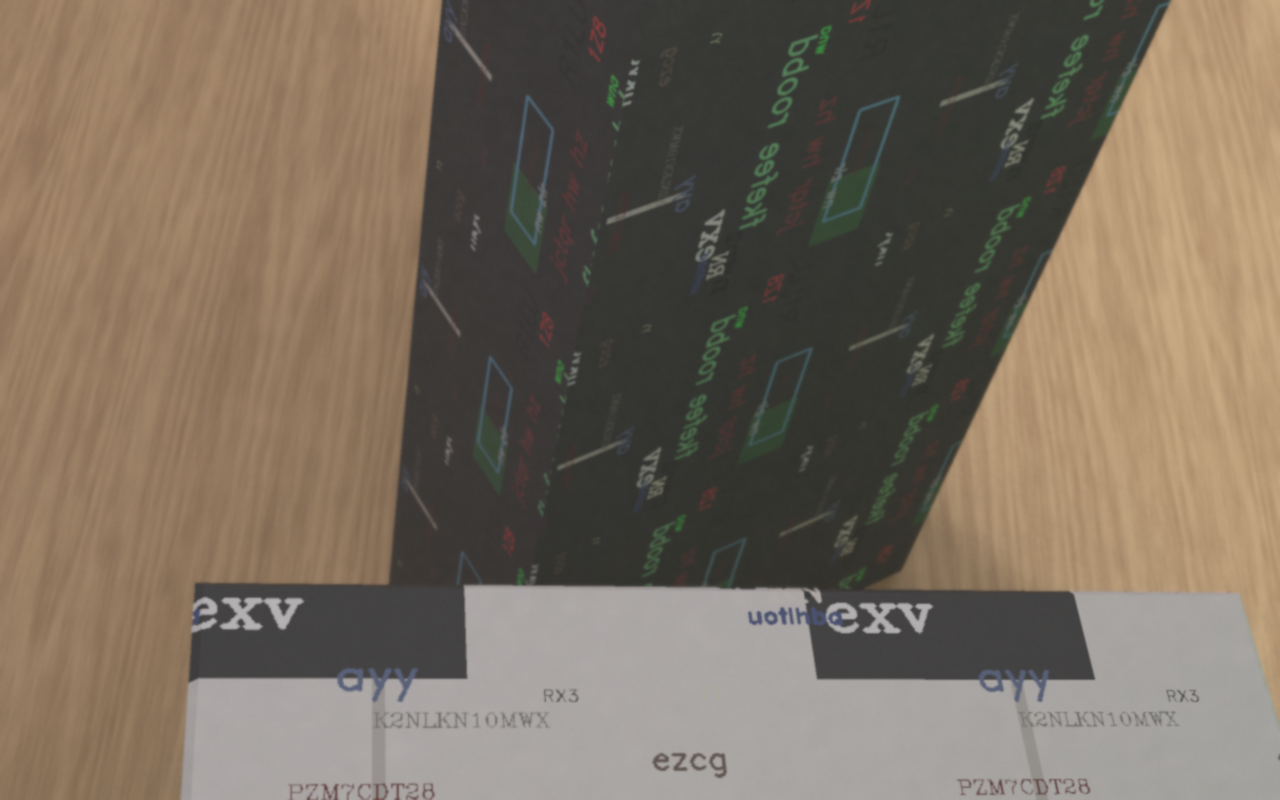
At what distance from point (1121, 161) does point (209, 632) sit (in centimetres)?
34.0

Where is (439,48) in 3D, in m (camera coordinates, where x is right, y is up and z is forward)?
(-0.026, 0.045, 0.251)

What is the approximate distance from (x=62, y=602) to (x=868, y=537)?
0.469 feet

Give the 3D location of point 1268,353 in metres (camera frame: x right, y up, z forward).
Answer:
(0.136, 0.010, 0.424)

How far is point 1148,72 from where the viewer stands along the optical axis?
0.475 meters

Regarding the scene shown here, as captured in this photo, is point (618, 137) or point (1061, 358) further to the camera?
point (1061, 358)

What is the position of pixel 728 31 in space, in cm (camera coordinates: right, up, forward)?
(1.0, 4.0, 21.4)

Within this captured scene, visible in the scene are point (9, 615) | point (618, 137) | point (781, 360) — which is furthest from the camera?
point (9, 615)

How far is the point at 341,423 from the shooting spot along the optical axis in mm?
377

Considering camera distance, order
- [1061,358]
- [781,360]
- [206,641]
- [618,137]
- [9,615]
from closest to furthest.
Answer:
[206,641], [618,137], [781,360], [9,615], [1061,358]

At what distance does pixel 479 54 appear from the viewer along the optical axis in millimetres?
241

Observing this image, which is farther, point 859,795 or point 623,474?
point 623,474

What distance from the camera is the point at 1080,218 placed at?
1.447ft

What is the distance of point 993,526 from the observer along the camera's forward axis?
0.385 meters

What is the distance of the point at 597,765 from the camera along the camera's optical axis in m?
0.154

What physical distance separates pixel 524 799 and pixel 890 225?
5.32 inches

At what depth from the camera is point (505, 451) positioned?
280 mm

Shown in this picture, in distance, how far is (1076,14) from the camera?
0.252 meters

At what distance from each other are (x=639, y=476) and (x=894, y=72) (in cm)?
7.5

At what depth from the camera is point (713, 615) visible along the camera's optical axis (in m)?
0.165

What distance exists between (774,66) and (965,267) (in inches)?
3.00

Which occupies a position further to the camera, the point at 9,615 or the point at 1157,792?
the point at 9,615

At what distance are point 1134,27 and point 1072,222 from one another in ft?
0.592
